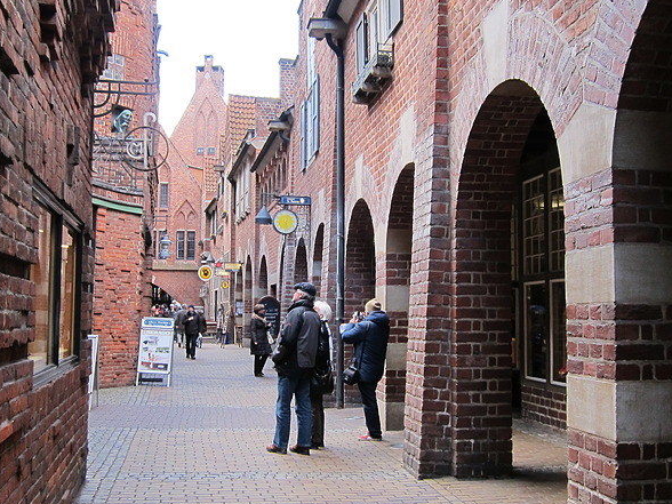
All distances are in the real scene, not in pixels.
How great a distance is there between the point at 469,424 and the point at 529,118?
2942 mm

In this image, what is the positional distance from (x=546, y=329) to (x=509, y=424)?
354cm

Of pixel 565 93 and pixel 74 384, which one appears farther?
pixel 74 384

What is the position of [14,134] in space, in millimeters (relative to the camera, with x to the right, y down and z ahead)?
(-1569, -574, 4087)

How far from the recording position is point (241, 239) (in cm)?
3663

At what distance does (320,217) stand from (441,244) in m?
8.32

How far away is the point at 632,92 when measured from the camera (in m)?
4.97

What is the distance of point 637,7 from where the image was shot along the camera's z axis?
188 inches

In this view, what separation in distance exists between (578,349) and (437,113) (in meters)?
3.78

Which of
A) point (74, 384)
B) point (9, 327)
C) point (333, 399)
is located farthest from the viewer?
point (333, 399)

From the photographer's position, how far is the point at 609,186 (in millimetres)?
5049

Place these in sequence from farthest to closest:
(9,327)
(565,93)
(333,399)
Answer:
1. (333,399)
2. (565,93)
3. (9,327)

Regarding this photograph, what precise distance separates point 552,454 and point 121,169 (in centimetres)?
1273

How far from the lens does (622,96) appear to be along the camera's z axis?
498 cm

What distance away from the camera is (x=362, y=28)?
1351cm

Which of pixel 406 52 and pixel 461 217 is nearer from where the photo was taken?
pixel 461 217

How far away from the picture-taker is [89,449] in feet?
31.5

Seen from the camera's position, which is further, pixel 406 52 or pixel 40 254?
pixel 406 52

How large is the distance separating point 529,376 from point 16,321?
29.3 feet

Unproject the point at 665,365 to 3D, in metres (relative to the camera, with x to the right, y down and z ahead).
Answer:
(1.94, 0.67, 4.95)

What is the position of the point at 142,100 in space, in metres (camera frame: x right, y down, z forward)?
(-5.49, -4.30, 23.78)

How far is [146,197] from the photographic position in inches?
806

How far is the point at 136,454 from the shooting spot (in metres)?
9.36
